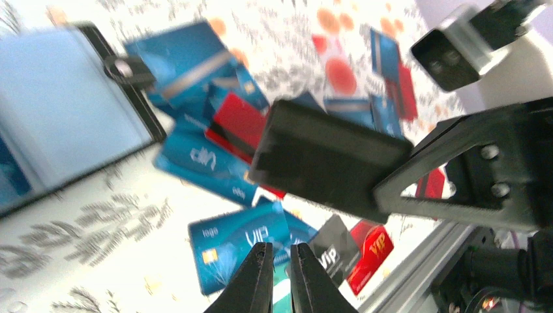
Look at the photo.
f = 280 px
Compute the lateral displacement of the black VIP card located at (332, 244) from the center of the fingertips.
1. left by 51 mm
2. right by 51 mm
Answer: 2
What is the current distance between the fingertips and the blue VIP card located at (225, 235)?
1. 140 mm
2. 29 mm
3. 13 mm
4. 64 mm
Answer: 1
What is the remaining forward travel for the fingers to reach the black VIP card located at (332, 244)?
1. 216 mm
2. 145 mm
Answer: 2
